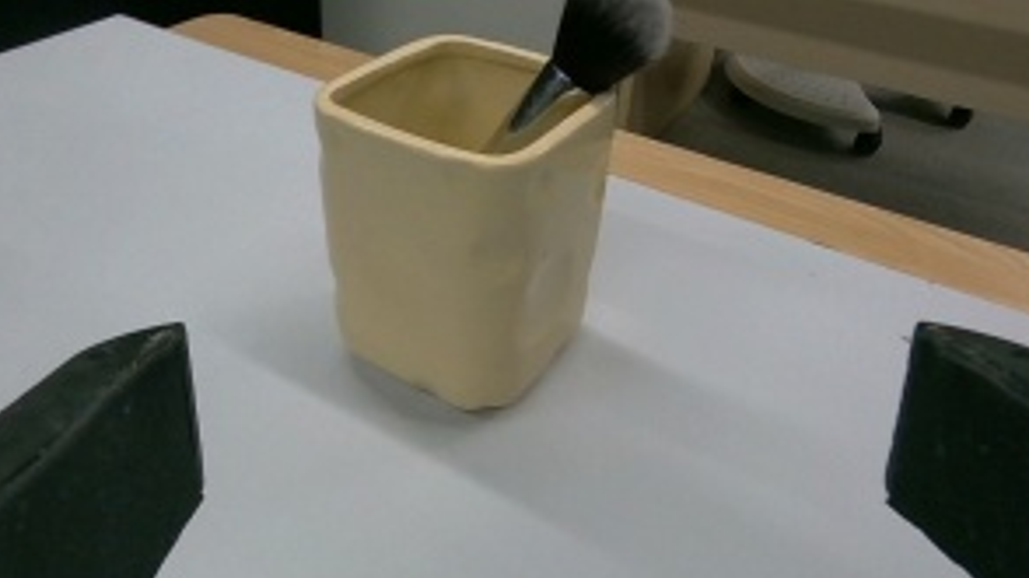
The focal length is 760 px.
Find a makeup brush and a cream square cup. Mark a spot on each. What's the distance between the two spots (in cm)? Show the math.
Makeup brush: pixel (610, 43), depth ≈ 23.6 cm
Cream square cup: pixel (460, 225), depth ≈ 22.8 cm
Offset across the image ≈ 7.4 cm
Depth offset = 23.6 - 22.8 = 0.8 cm
Straight-line distance = √(offset across the image² + depth offset²) = √(7.4² + 0.8²) = 7.4 cm
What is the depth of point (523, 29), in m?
1.582
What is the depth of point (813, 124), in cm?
189.8
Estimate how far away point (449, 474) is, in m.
0.268
